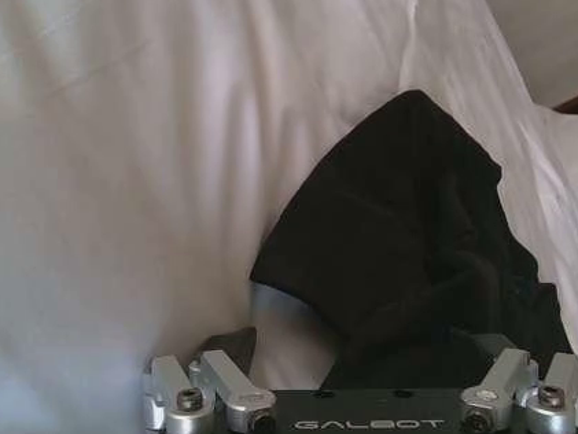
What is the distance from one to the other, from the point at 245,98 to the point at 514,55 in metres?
3.58

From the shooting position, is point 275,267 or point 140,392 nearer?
point 140,392

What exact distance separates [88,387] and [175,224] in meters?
0.05

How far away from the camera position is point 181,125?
0.18 metres

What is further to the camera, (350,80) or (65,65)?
(350,80)

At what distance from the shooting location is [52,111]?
0.483 feet

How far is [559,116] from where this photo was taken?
1.55m

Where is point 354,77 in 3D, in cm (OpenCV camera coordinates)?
(4.3, -9.1, 35.3)

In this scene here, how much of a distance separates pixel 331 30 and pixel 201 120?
0.20 metres

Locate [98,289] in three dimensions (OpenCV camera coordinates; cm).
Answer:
(-4.9, 1.8, 14.2)

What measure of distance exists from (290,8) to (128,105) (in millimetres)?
184

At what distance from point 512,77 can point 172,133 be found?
1102mm

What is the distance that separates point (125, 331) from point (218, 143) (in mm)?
79

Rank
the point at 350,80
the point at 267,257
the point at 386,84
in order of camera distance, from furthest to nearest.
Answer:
the point at 386,84, the point at 350,80, the point at 267,257

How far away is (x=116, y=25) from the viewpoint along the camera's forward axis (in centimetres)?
17.9

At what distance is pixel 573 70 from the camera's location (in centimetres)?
335.1

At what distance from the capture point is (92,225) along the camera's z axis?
5.73 inches

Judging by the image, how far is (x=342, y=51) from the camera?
0.36 meters

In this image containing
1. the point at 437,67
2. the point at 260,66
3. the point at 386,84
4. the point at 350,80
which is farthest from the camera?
the point at 437,67

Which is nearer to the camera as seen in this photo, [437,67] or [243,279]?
[243,279]

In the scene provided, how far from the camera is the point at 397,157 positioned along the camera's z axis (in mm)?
322

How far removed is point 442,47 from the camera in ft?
2.13

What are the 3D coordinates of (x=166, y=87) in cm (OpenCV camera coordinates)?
(-4.1, -4.4, 18.7)
